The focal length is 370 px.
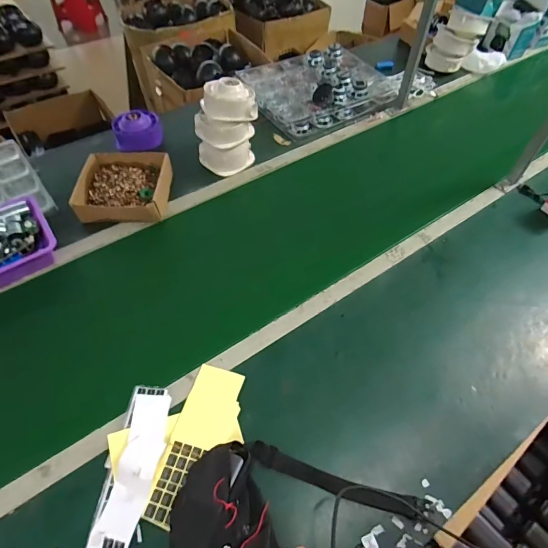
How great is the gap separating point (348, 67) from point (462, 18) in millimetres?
414

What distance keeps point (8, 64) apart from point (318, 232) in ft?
6.343

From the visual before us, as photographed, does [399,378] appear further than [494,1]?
No

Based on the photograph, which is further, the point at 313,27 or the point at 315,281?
the point at 313,27

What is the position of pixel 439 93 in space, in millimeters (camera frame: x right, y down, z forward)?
(575, -628, 1272)

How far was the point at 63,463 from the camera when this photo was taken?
61.3cm

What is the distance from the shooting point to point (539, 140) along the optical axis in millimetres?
913

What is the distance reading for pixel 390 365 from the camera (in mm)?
711

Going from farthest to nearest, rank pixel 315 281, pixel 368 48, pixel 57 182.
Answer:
1. pixel 368 48
2. pixel 315 281
3. pixel 57 182

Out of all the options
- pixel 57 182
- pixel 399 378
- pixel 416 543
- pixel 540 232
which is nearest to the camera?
pixel 416 543

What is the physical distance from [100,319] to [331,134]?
3.316ft

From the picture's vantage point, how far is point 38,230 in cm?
82.3

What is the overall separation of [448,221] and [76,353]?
4.156ft

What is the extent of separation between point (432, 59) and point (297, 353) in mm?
1267

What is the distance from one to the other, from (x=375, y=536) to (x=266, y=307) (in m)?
0.828

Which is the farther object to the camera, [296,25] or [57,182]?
[296,25]

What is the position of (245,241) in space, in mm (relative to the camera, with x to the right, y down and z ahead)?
(-97, -108, 1230)

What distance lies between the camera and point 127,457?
0.582 meters

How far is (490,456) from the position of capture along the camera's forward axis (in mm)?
606

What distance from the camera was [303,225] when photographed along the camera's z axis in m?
1.215

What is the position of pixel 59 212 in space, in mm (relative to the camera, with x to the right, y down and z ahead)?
(-562, -161, 956)

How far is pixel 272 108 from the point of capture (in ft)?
3.845

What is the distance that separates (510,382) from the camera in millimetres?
679
